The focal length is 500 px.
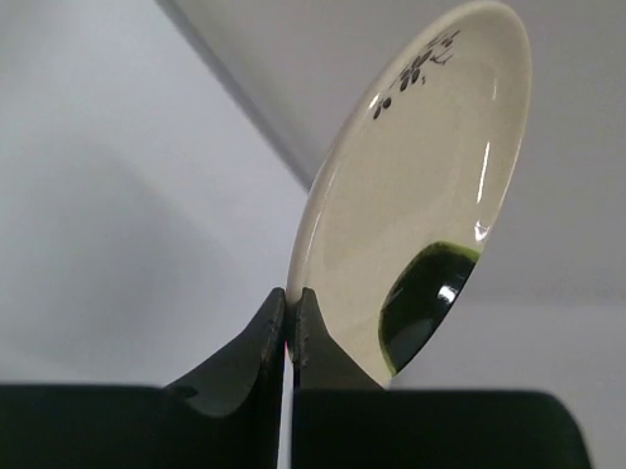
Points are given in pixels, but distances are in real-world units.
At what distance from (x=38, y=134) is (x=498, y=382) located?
27.97 inches

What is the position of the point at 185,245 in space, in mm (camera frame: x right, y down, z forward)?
(-114, 10, 444)

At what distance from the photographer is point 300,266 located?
13.7cm

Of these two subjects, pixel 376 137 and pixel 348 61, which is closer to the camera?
pixel 376 137

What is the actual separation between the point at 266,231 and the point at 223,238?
72mm

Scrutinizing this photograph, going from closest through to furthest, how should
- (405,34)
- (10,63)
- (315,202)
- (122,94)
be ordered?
(315,202), (10,63), (122,94), (405,34)

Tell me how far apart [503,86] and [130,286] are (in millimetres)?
311

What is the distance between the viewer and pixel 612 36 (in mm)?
391

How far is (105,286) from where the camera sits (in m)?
0.372

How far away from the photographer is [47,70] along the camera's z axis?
1.129 ft

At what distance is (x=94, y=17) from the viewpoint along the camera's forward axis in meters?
0.380

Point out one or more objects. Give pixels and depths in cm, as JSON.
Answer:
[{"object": "cream plate", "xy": [414, 187], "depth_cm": 19.3}]

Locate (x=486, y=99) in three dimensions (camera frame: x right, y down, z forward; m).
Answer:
(0.068, -0.053, 0.196)

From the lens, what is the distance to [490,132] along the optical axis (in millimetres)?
210

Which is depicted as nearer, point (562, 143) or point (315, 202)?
point (315, 202)

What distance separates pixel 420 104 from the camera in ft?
0.560

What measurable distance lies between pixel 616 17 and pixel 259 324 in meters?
0.405

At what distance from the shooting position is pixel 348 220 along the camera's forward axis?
0.166 metres
